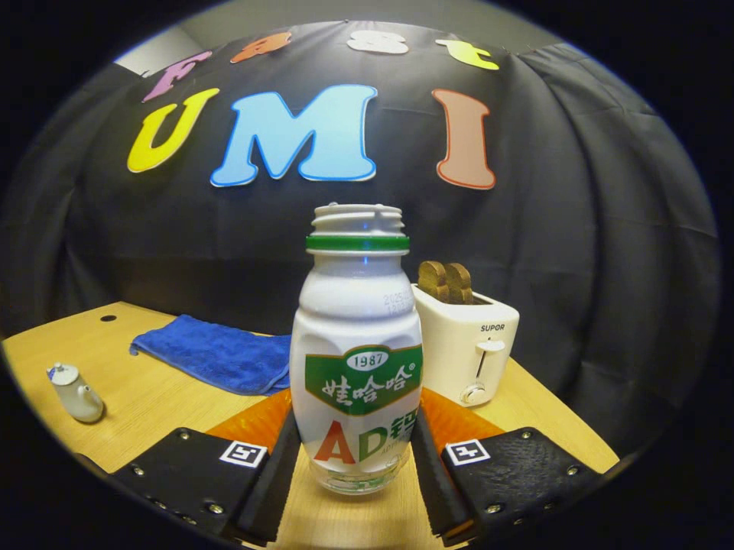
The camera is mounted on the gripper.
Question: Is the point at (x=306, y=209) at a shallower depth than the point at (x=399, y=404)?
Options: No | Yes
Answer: No

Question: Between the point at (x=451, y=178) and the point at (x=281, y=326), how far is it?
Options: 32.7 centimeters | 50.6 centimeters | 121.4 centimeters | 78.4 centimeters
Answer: 50.6 centimeters

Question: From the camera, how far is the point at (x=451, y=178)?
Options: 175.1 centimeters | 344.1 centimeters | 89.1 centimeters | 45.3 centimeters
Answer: 45.3 centimeters

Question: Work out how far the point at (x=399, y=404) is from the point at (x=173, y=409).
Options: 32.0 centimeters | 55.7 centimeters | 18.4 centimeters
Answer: 32.0 centimeters

